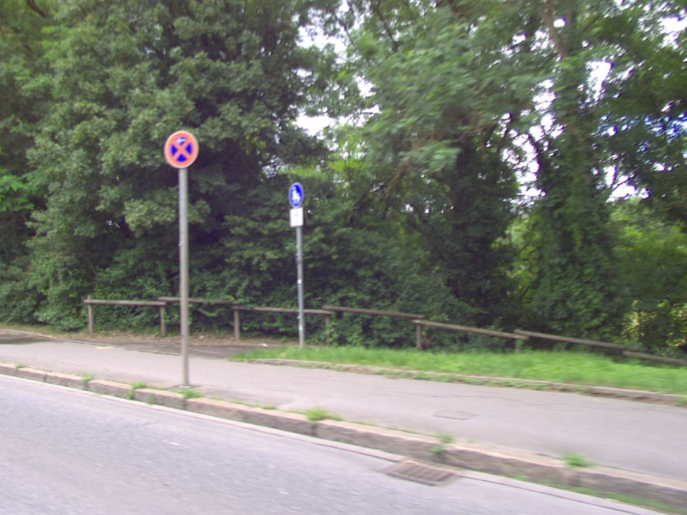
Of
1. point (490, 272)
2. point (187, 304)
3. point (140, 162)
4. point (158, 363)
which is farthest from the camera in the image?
point (490, 272)

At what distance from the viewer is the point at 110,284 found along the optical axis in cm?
1405

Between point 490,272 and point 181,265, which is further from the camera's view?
point 490,272

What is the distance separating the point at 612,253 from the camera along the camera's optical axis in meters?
14.4

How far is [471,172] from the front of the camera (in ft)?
66.6

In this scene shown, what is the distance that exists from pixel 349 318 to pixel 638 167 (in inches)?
421

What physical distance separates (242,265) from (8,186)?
20.0 feet

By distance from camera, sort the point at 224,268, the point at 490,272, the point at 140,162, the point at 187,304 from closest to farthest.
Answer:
the point at 140,162
the point at 187,304
the point at 224,268
the point at 490,272

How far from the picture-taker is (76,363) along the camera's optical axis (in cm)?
1037

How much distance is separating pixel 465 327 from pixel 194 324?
23.6 feet

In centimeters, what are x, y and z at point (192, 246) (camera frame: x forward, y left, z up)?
(1454, 357, 25)

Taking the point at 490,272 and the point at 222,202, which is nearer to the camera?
the point at 222,202

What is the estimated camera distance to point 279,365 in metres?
9.28

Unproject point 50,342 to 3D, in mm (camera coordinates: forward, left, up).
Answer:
(13427, 6547, -1853)

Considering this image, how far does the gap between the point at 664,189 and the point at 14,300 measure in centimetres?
1753

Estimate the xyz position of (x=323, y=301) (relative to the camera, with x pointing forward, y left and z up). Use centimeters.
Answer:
(1548, 50, -106)

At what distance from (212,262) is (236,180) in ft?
6.27

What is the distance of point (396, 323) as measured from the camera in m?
14.6

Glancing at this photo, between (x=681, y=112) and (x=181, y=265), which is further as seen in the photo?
(x=681, y=112)

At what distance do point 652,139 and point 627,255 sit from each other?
5.57m

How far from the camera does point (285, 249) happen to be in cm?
1370

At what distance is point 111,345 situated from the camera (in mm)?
13123

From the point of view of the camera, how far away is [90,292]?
1426 cm
